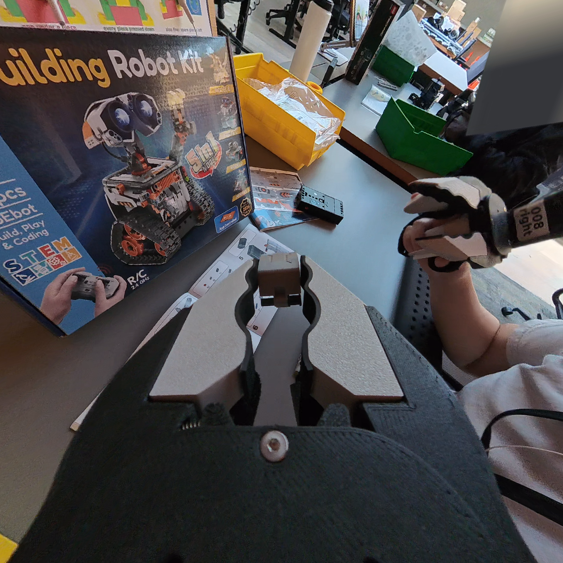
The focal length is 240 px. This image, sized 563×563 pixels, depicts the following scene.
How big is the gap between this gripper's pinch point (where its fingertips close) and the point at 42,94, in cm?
21.9

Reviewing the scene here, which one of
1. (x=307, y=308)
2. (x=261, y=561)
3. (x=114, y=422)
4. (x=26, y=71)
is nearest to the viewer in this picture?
(x=261, y=561)

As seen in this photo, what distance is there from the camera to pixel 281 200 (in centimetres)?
51.2

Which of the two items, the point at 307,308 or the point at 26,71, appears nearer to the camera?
the point at 307,308

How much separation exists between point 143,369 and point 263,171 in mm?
548

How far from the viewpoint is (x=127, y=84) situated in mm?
217

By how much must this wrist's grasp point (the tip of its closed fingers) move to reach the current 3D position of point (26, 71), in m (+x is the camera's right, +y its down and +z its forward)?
(-0.180, -0.134, 0.014)

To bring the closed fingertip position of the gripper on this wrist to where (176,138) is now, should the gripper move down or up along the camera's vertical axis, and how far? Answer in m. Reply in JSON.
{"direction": "up", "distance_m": 0.149}

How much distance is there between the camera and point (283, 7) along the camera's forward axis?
12.941ft

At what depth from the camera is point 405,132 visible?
739 mm

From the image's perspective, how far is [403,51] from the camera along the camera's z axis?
125.4 cm

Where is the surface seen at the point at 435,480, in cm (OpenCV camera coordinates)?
(2.9, 3.8, 4.5)

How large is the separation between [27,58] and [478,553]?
31.7 cm

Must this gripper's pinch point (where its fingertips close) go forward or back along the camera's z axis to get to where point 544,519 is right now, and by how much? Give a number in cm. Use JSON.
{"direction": "forward", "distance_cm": 6.1}

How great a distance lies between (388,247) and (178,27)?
53.7 cm

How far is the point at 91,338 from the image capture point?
272mm

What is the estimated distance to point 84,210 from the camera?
0.219m

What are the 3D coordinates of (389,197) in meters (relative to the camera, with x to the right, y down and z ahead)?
(0.321, -0.248, 0.701)

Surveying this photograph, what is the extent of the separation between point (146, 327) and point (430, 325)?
49.5 centimetres

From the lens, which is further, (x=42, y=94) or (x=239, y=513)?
(x=42, y=94)

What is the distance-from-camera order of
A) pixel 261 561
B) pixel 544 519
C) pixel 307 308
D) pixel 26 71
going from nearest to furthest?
pixel 261 561 → pixel 307 308 → pixel 26 71 → pixel 544 519

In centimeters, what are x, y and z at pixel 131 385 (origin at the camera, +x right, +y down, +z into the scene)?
(-4.2, 2.9, 6.6)

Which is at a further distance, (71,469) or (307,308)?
(307,308)

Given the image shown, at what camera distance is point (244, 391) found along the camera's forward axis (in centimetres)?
7.8

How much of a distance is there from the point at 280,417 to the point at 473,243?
0.973 ft

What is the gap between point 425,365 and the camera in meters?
0.071
